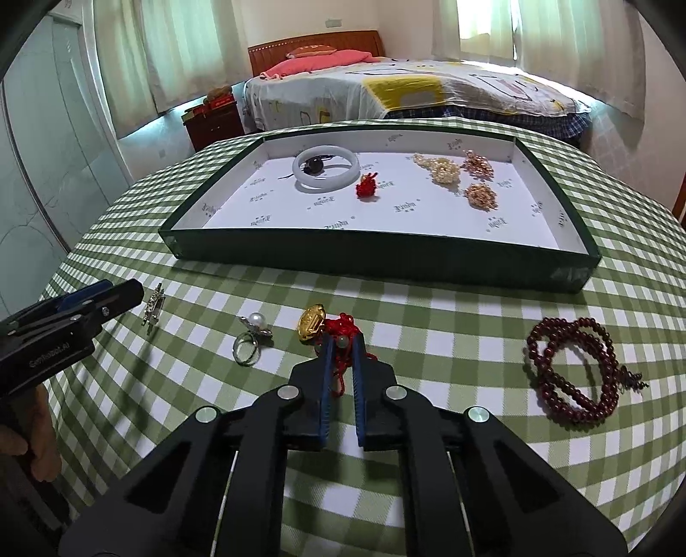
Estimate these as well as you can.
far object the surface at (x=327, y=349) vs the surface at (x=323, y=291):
The surface at (x=323, y=291).
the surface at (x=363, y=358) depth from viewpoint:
10 cm.
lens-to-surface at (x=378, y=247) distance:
14 cm.
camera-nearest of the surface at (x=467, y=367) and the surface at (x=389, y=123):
The surface at (x=467, y=367).
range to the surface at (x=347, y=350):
12 cm.
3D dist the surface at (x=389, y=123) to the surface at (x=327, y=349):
46 cm.
